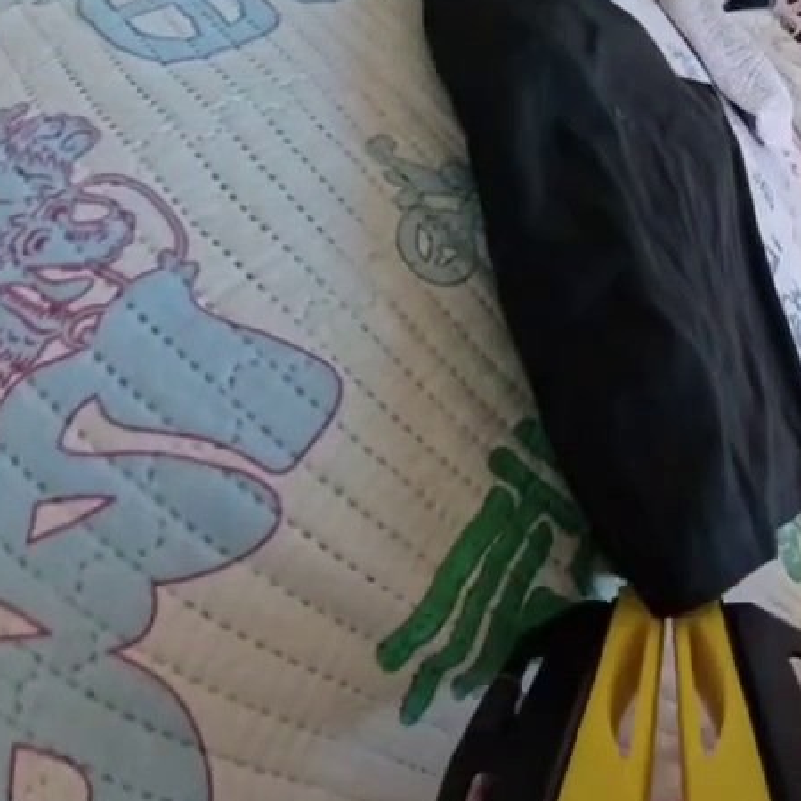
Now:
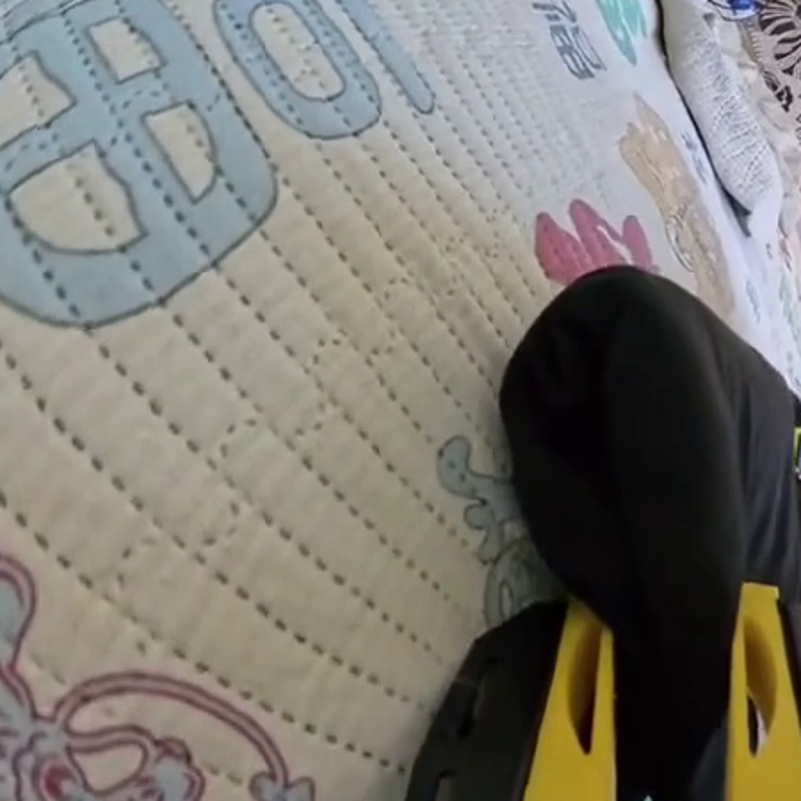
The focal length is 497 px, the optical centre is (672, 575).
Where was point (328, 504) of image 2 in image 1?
[279, 144]
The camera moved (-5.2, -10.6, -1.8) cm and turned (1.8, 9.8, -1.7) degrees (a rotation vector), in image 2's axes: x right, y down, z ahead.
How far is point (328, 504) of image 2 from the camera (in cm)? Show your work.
Same point in image 1: (279, 144)
Lens distortion: too large to triangulate
Depth ≈ 8.0 cm
